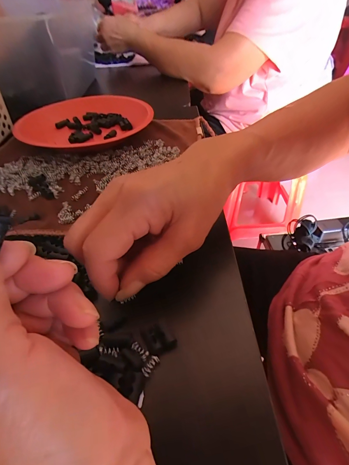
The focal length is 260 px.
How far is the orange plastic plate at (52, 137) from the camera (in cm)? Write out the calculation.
Opposite edges: (12, 130), (153, 115)
Physical size ≈ 22.2 cm
Apparent size = √((153 - 12)² + (130 - 115)²) = 142 px
Depth = focal length · physical size / apparent size = 260 · 22.2 / 142 = 40.6 cm
